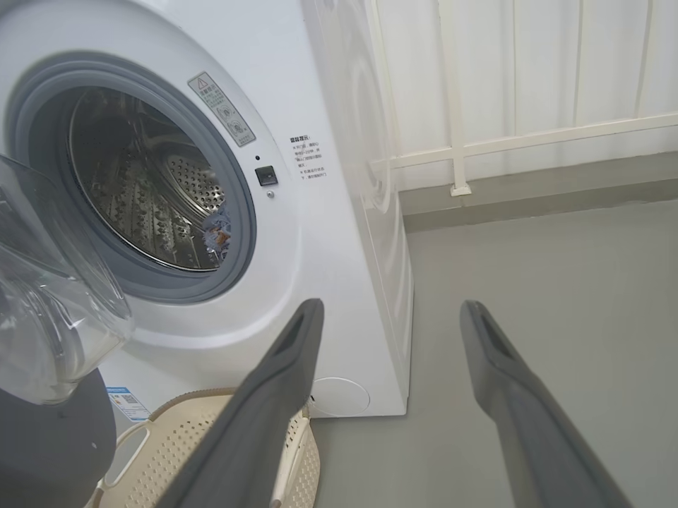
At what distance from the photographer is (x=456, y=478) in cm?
47.9

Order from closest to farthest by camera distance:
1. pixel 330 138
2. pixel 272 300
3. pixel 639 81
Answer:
pixel 330 138 < pixel 272 300 < pixel 639 81

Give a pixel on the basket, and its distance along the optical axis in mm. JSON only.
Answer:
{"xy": [166, 456], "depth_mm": 580}

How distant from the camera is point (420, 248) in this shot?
3.694 ft

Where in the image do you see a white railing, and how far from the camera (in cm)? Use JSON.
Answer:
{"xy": [601, 127], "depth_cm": 108.7}

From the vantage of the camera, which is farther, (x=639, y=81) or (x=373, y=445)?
(x=639, y=81)

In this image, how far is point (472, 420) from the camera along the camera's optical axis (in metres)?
0.551

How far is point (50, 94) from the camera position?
435 mm

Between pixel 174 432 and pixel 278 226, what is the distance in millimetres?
421

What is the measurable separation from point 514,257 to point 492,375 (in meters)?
0.984

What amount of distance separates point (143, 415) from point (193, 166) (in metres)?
0.539

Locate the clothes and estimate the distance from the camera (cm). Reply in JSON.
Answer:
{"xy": [216, 233], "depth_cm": 64.4}

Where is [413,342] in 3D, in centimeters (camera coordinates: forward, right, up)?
(75.4, 16.4, -19.9)

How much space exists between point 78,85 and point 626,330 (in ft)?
3.104

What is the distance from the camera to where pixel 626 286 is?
718 millimetres

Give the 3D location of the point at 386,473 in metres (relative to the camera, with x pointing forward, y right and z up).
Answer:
(0.520, 0.073, -0.350)

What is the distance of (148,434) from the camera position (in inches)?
22.28

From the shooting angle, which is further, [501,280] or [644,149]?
[644,149]

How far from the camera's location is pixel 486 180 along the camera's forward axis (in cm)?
131.2

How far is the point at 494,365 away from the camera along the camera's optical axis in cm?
7.6
